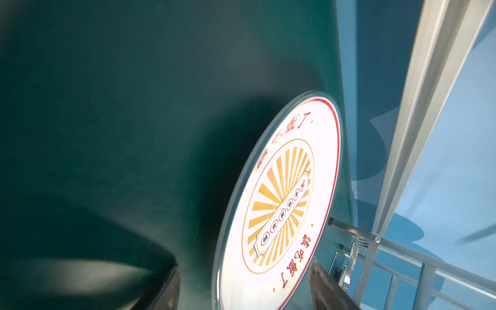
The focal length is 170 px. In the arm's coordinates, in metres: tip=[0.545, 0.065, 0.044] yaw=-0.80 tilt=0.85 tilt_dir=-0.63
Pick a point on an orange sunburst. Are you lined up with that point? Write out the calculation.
Orange sunburst: at (281, 201)
Going straight down, the gripper lands at: (214, 242)
Error right in the picture ~ 0.076 m
Error up in the picture ~ -0.002 m
Picture right, in the arm's axes = (cos(yaw), sin(yaw)) = (cos(-0.80), sin(-0.80)) = (0.697, -0.717)
Picture up, in the arm's axes = (-sin(yaw), cos(yaw)) = (0.717, 0.697)
Move = error right * picture right + error up * picture up = 0.076 * (0.697, -0.717) + (-0.002) * (0.717, 0.697) = (0.052, -0.056) m
New position = tip + move = (0.545, 0.065) + (0.052, -0.056) = (0.597, 0.009) m
Distance to move = sqrt(0.052**2 + (-0.056)**2) = 0.076 m
Lined up (within 0.02 m)? 0.076 >= 0.02, so no
